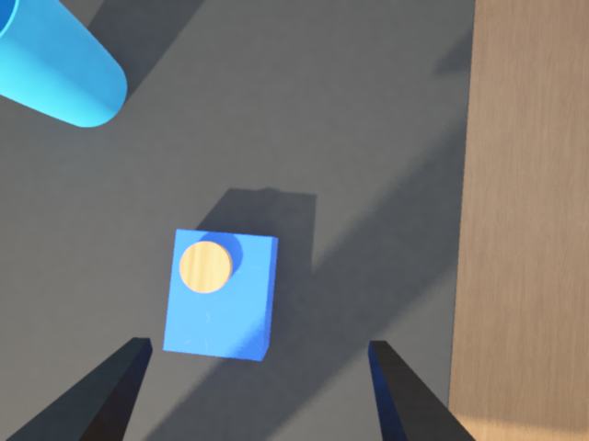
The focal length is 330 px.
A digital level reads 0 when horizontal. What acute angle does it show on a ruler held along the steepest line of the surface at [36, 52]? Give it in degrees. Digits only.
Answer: 89
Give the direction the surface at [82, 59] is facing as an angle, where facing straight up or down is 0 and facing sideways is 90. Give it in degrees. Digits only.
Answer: 88
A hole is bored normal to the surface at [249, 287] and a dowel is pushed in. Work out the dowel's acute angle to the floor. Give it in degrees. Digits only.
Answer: 90
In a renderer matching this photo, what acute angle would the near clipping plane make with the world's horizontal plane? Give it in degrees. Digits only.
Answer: 6
